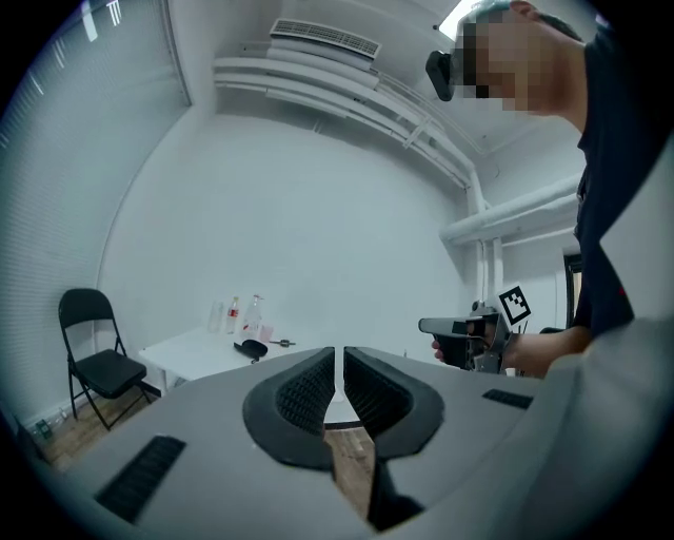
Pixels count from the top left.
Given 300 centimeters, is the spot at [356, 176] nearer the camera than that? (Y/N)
Y

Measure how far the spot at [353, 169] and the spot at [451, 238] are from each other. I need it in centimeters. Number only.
134.8

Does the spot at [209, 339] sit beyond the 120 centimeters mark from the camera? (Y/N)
N

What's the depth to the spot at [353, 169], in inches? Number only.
55.0

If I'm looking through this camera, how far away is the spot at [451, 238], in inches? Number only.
63.9

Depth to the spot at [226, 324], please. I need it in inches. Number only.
35.1

